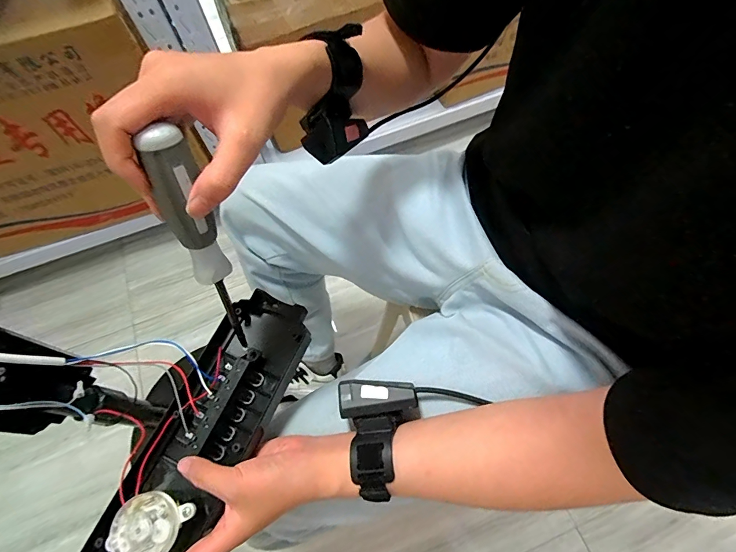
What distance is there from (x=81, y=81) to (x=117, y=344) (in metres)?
0.67

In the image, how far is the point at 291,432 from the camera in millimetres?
385

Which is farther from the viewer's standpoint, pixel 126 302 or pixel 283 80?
pixel 126 302

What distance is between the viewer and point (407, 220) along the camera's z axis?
0.48 meters

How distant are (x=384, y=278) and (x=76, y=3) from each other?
687 mm

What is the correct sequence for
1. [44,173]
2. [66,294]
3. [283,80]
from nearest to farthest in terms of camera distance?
[283,80] < [44,173] < [66,294]

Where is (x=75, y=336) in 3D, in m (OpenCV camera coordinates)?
(-0.805, 0.165, 1.076)

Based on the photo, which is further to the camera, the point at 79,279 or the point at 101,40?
the point at 79,279

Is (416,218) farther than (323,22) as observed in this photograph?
No

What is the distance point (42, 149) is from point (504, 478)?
3.373 ft

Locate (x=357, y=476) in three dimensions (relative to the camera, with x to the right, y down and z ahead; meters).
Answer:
(-0.008, 0.162, 0.316)

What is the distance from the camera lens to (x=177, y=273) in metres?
1.16

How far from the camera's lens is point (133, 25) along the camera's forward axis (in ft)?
2.16

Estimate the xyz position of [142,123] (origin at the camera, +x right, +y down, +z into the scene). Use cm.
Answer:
(-12.5, -8.4, 21.6)

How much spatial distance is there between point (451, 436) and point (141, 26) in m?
0.80

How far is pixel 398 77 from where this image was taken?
388 mm

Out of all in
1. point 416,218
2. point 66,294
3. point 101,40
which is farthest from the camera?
point 66,294

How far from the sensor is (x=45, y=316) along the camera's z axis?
1133 millimetres

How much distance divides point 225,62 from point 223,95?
26 mm

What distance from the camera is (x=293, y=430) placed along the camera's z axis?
385 mm

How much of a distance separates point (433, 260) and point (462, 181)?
4.02 inches

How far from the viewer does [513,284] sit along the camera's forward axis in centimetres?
38.0

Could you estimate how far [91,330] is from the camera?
1085mm
